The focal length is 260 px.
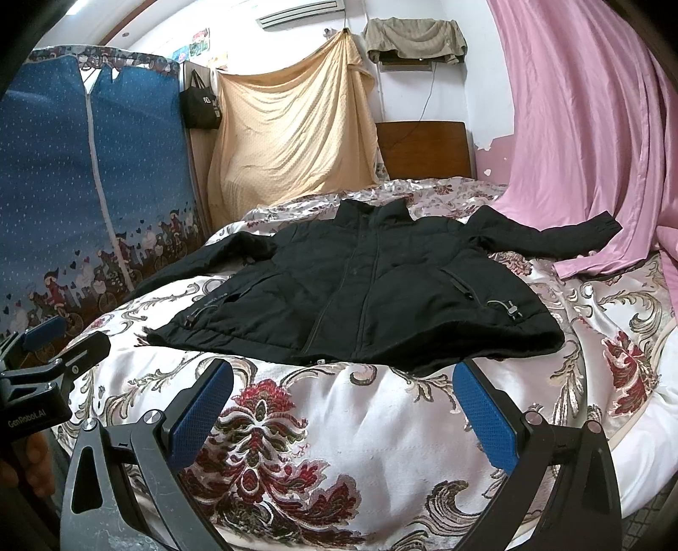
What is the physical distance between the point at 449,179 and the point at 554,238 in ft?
4.768

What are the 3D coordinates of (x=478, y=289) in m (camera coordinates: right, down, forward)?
(0.177, 0.002, 0.303)

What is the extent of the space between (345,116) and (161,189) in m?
1.272

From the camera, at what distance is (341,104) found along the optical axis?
58.98 inches

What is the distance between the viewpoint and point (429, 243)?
553 millimetres

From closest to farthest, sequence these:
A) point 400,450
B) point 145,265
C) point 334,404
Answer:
point 400,450
point 334,404
point 145,265

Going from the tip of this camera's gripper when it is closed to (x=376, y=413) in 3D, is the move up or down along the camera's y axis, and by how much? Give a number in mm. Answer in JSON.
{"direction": "down", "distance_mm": 44}

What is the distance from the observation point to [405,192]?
1548 mm

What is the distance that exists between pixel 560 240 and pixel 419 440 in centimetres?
59.6

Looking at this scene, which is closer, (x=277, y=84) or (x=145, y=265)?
(x=145, y=265)

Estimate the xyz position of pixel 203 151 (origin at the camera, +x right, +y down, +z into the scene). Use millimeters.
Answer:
(-936, -930, 1432)

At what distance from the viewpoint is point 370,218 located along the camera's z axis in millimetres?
774

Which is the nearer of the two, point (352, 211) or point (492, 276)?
point (492, 276)

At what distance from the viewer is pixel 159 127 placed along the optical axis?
37.26 inches

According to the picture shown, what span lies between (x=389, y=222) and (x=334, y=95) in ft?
4.566

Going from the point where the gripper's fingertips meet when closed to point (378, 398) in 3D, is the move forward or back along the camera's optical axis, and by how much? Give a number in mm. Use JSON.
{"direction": "forward", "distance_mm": 33}

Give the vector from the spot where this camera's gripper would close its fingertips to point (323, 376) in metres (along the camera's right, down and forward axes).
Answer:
(-0.014, 0.030, 0.060)

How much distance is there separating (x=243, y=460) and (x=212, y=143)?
6.360 feet

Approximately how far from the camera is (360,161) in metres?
1.755

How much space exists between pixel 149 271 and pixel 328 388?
118.2 centimetres

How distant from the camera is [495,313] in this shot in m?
0.244

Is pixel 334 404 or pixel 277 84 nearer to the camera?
pixel 334 404

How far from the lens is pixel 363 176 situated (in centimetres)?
178.7

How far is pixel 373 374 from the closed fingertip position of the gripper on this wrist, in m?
0.061

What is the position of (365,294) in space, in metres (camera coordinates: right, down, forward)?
(0.036, 0.009, 0.373)

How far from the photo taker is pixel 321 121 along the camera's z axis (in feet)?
4.950

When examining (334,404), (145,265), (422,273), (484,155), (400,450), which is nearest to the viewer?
(400,450)
